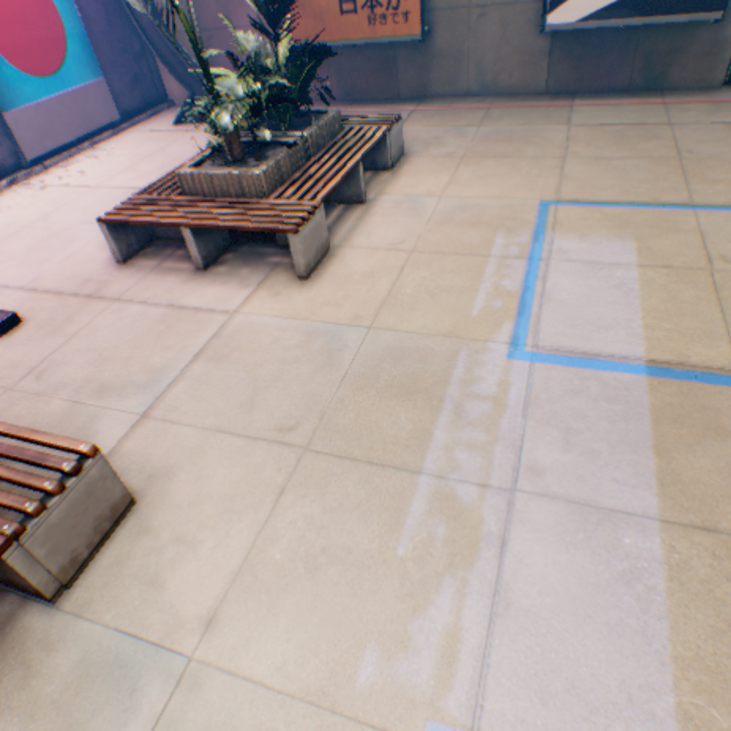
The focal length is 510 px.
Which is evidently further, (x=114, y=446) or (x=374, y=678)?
(x=114, y=446)

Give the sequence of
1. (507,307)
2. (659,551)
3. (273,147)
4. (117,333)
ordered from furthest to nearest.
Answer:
(273,147) → (117,333) → (507,307) → (659,551)

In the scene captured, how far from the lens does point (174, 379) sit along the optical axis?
4532mm

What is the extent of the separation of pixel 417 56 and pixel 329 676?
36.5 ft

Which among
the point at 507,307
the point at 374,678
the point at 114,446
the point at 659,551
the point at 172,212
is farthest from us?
the point at 172,212

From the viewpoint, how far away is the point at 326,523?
3238 mm

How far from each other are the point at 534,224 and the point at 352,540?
14.7 ft

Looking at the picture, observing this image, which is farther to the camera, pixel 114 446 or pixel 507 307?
pixel 507 307

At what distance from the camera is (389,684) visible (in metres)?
2.50

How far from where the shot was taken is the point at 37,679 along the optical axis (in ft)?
8.89

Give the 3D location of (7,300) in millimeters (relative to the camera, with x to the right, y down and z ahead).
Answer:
(-4239, -758, 6020)

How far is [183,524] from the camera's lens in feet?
11.0

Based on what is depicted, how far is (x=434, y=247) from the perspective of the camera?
230 inches

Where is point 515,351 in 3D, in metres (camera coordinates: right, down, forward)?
(1.28, -0.12, 4.30)

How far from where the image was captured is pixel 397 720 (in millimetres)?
2379

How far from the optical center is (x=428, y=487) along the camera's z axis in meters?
3.36

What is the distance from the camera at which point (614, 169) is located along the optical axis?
6.92 m

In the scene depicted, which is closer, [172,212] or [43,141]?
[172,212]

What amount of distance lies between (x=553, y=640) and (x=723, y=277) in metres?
3.98

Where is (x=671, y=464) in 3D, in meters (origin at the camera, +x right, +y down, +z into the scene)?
(2.00, 0.65, 3.27)

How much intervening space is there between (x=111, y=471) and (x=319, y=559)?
1.47 m

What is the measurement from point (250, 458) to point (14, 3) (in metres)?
10.2

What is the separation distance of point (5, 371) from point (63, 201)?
15.5 feet
